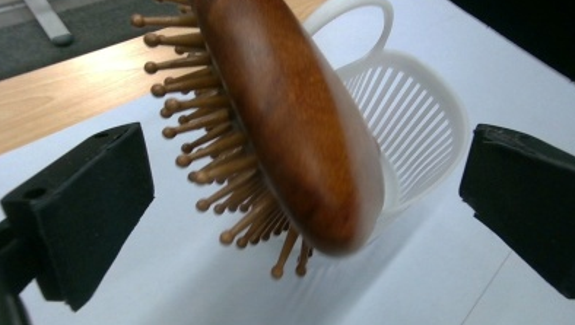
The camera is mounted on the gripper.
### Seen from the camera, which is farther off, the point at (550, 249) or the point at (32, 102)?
The point at (32, 102).

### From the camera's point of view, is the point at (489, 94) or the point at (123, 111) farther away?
The point at (489, 94).

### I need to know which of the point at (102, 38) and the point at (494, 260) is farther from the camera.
The point at (102, 38).

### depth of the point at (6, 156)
9.1 inches.

